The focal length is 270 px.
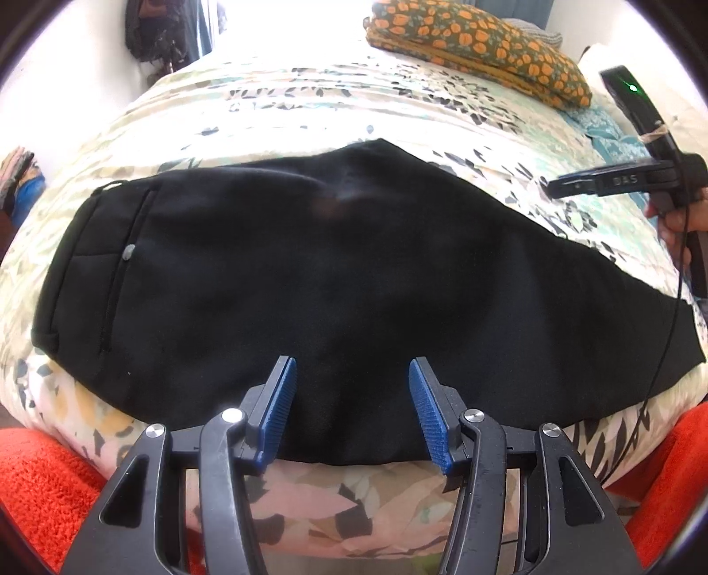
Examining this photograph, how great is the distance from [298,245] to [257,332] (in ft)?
0.20

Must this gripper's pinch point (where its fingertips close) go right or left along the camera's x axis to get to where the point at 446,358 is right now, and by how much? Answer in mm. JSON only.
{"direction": "right", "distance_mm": 56}

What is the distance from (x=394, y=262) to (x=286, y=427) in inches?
4.54

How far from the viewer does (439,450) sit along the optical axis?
7.0cm

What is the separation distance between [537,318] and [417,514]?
0.16 m

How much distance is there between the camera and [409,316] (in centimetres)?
15.5

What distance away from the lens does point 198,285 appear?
5.48 inches

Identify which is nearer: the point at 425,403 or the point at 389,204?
the point at 425,403

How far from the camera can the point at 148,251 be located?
141mm

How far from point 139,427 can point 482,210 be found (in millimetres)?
293

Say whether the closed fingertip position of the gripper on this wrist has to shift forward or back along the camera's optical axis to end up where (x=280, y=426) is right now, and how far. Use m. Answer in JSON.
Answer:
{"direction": "back", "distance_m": 0.045}

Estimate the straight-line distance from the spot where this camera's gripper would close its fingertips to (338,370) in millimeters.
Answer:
8

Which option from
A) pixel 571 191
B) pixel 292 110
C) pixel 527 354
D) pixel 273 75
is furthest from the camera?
pixel 273 75

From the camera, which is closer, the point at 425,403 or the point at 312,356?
the point at 425,403

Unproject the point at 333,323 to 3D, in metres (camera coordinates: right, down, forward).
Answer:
(-0.009, 0.016, 0.144)

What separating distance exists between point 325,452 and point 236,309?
3.49 inches

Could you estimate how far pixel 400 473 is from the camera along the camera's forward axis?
12.0cm

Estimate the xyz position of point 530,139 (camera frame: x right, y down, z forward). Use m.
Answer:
(0.402, -0.341, 0.440)

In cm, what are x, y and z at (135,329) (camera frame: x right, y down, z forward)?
(-12.4, 2.1, 12.0)

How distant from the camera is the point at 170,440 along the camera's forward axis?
0.202 feet

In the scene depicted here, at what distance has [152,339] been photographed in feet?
0.40

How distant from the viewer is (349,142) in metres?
0.28

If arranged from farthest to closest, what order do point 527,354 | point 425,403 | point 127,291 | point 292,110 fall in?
point 292,110, point 527,354, point 127,291, point 425,403

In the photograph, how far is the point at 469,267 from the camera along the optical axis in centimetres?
18.0

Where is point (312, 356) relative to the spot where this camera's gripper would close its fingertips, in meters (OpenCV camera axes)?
(-0.019, -0.003, 0.004)

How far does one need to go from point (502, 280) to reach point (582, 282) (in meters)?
0.11

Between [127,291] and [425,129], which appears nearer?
[127,291]
